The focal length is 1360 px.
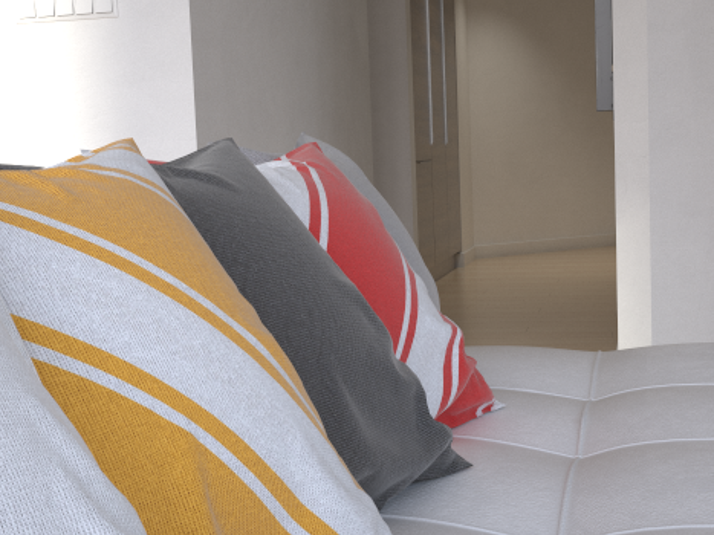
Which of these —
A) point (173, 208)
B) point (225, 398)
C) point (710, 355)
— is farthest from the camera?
point (710, 355)

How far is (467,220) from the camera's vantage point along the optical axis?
31.6 ft

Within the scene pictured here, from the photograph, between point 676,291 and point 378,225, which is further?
point 676,291

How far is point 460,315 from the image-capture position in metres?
6.65

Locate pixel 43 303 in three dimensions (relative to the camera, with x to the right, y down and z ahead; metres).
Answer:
(-0.22, 0.03, 0.95)

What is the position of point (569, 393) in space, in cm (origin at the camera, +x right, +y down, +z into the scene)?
(35, 21, 223)

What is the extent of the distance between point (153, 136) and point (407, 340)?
231 cm

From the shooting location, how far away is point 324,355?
4.45 ft

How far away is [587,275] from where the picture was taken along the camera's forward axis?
8.39 metres

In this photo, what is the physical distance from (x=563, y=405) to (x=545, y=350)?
50cm

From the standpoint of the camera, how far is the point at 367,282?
1725 mm

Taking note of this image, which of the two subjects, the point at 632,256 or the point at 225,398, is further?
the point at 632,256

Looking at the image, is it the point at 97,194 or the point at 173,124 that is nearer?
the point at 97,194

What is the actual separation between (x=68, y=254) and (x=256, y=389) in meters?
0.18

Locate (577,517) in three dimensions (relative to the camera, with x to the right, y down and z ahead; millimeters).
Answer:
(239, 272, 1469)

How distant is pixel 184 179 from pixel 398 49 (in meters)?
6.04

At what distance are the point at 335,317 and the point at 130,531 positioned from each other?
2.14 feet

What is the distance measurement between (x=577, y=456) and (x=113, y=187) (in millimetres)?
899

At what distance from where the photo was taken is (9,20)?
3.97m

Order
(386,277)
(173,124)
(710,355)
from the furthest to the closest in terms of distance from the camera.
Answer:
(173,124) → (710,355) → (386,277)

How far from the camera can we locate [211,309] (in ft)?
3.50

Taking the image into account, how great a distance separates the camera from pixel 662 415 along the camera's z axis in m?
1.90

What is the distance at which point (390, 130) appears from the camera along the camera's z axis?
7.41 metres
